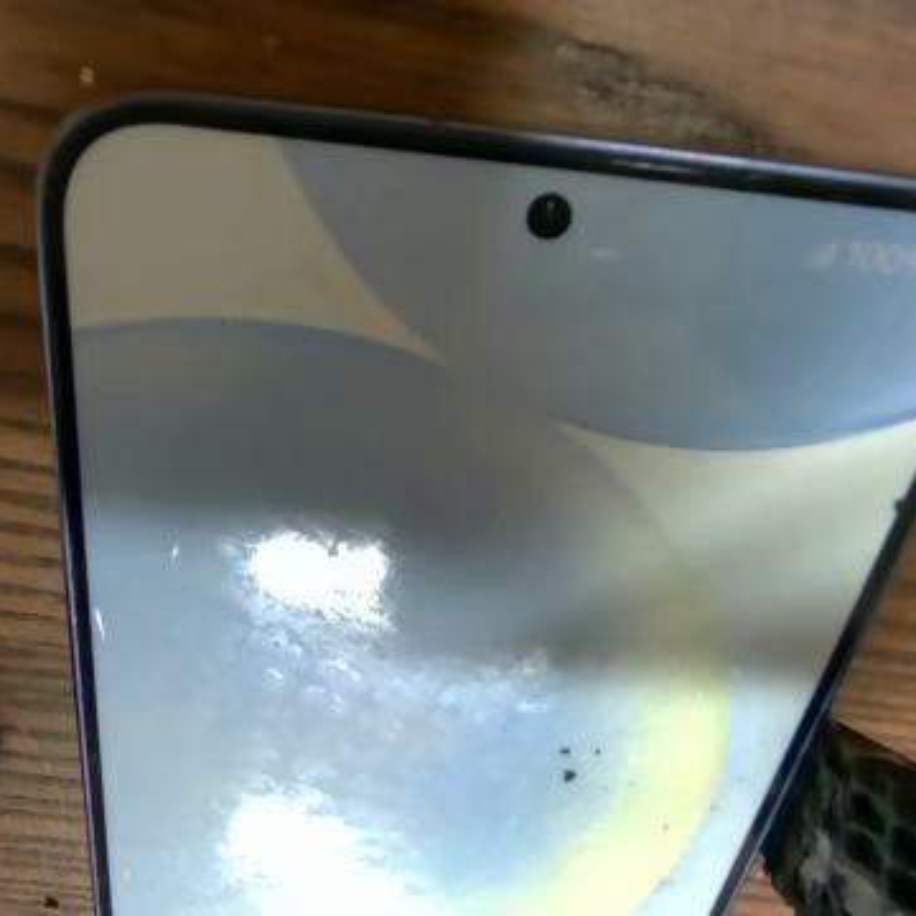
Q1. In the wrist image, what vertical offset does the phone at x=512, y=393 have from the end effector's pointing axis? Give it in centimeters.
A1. 4.5 centimetres up

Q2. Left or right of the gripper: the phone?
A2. right

